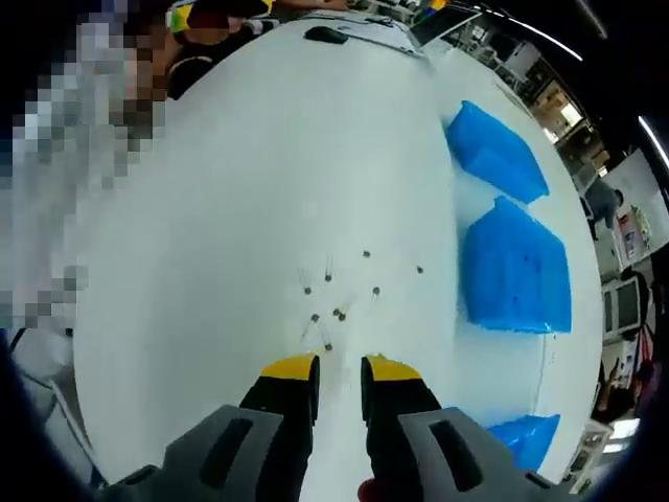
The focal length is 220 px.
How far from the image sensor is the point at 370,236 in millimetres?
189

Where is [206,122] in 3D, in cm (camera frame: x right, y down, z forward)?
(-15.9, -15.7, 19.9)

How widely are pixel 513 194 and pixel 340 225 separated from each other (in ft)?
0.949

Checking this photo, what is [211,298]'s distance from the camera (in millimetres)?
147

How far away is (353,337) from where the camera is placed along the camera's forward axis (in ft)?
0.521

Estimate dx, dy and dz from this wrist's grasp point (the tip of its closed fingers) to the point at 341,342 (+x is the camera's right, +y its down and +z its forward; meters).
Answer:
(-0.009, 0.012, 0.028)

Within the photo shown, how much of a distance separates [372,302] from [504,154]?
1.250 feet

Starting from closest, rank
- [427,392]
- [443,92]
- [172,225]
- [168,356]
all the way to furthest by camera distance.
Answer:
[427,392] < [168,356] < [172,225] < [443,92]

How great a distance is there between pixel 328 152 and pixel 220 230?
0.431 feet

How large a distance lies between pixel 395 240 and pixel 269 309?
0.121 meters

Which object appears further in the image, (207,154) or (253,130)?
(253,130)

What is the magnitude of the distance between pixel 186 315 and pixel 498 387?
1.034 ft

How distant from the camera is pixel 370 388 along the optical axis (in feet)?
0.263

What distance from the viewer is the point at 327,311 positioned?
162 millimetres

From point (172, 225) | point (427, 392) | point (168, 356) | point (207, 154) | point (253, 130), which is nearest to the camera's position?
point (427, 392)

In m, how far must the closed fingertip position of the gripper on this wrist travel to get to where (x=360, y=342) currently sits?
0.034

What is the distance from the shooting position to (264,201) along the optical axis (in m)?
0.180

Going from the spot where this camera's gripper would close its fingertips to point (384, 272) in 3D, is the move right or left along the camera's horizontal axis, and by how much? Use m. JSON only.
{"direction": "right", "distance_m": 0.027}

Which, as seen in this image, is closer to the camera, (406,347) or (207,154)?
(406,347)

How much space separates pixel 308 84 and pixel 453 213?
10.57 inches

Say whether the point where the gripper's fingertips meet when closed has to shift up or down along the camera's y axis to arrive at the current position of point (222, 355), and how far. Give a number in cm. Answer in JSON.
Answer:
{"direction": "down", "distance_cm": 2.0}

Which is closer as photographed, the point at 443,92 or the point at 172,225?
the point at 172,225

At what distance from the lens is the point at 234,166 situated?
0.186 metres

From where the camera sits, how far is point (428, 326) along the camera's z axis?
173 millimetres

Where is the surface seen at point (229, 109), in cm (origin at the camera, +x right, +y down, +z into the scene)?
(-13.8, -18.2, 21.2)

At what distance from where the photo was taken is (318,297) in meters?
0.164

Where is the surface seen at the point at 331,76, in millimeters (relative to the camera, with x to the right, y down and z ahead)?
(-10, -283, 274)
